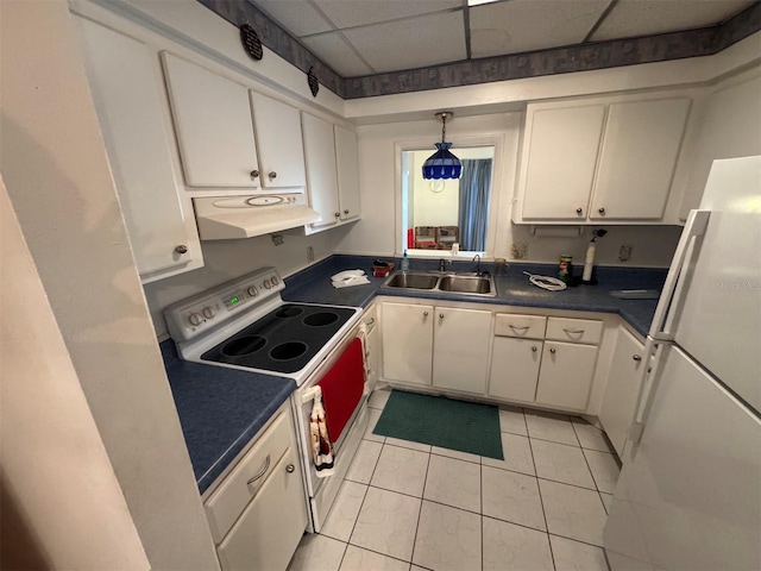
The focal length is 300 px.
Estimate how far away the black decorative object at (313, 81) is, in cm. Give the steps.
Edges: (309, 67), (316, 96)
Actual size ≈ 17.3 cm
Apparent size = sqrt((316 - 309)^2 + (96 - 67)^2) = 30 px
Depth = focal length * actual size / apparent size = 300 * 17.3 / 30 = 173.0 cm
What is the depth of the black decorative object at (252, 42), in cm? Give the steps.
Edges: (242, 24), (260, 61)
Actual size ≈ 17.0 cm
Apparent size = sqrt((260 - 242)^2 + (61 - 24)^2) = 41 px
Depth = focal length * actual size / apparent size = 300 * 17.0 / 41 = 124.4 cm
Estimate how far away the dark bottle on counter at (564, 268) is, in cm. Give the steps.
Edges: (567, 255), (566, 285)
Actual size ≈ 21.0 cm
Apparent size = sqrt((567 - 566)^2 + (285 - 255)^2) = 30 px
Depth = focal length * actual size / apparent size = 300 * 21.0 / 30 = 210.0 cm
